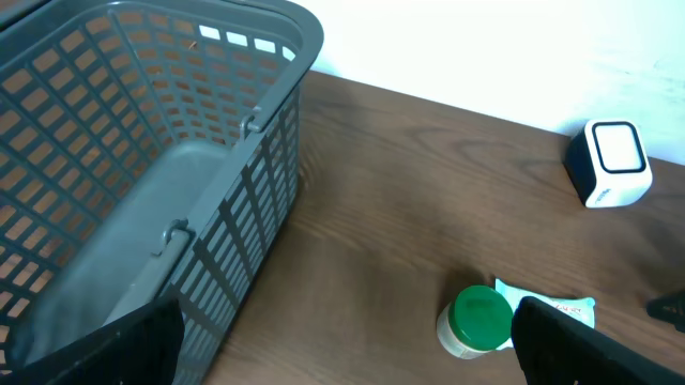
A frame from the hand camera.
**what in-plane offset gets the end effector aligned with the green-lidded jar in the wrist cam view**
Right 14.0 centimetres, down 21.6 centimetres.

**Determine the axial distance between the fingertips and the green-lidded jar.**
20.4 centimetres.

